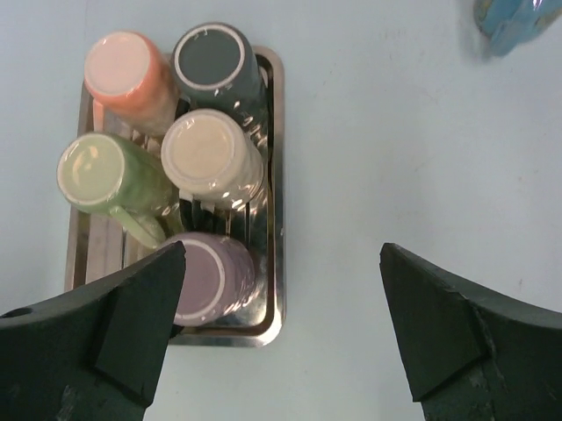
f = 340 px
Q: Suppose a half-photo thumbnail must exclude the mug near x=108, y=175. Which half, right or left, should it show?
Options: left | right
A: right
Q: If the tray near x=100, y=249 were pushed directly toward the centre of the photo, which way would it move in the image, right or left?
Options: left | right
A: right
